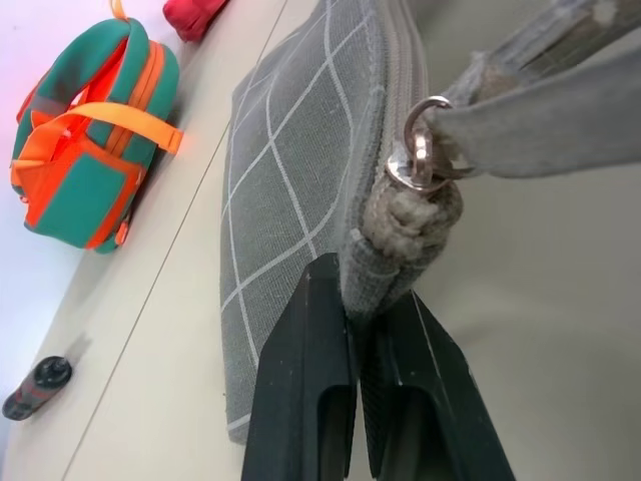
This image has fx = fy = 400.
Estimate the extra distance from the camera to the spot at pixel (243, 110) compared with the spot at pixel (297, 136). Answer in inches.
1.9
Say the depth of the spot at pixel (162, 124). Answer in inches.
15.4
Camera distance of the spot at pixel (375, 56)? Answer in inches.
4.2
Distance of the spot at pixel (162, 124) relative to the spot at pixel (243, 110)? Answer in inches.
9.7
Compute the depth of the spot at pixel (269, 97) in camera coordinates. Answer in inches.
6.3
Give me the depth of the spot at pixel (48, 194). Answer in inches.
14.6
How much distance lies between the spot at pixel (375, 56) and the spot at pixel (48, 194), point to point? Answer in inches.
15.0
